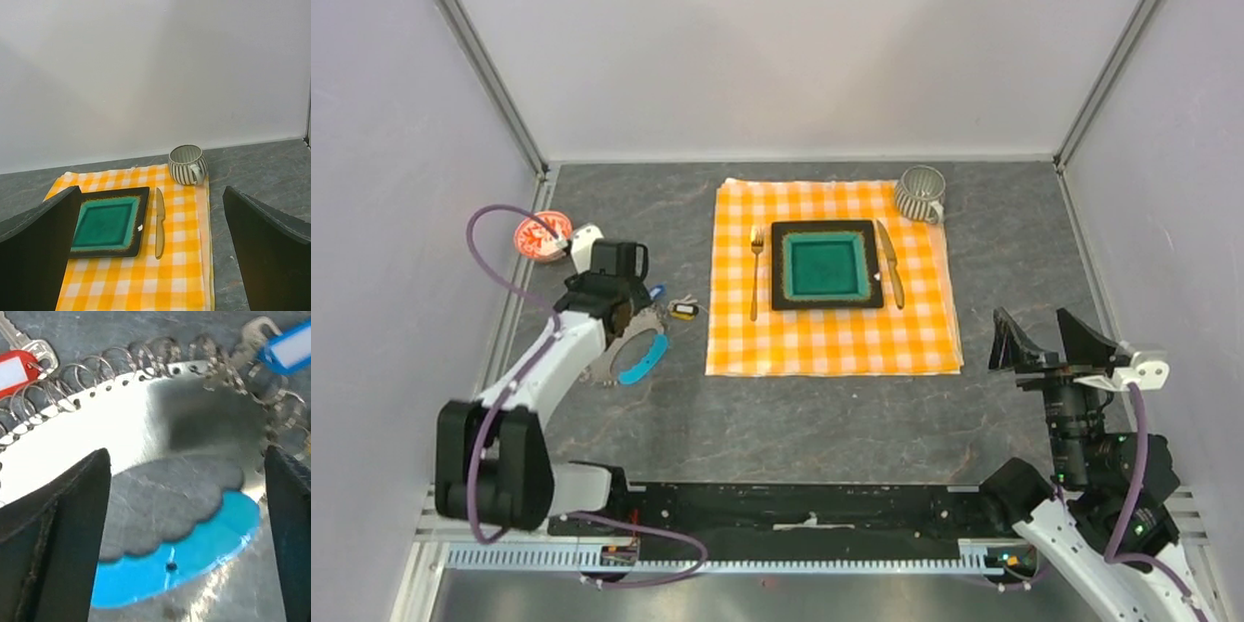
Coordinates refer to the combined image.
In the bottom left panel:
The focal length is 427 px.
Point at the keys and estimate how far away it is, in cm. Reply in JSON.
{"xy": [250, 338], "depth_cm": 24.0}
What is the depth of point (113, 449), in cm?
23.9
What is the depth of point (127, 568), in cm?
24.0
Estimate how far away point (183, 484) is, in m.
0.242
